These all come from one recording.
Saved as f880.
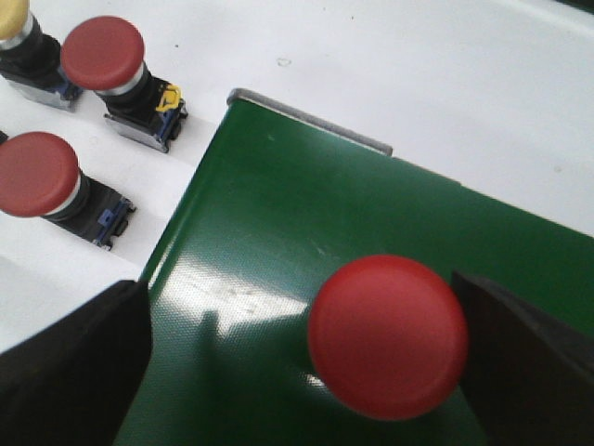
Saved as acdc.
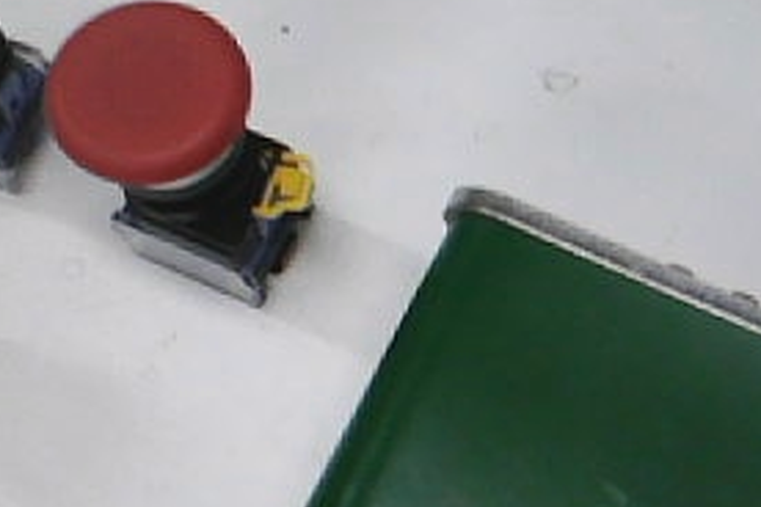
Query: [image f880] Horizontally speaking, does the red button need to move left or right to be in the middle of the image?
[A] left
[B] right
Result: [A]
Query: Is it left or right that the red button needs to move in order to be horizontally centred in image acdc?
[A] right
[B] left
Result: [A]
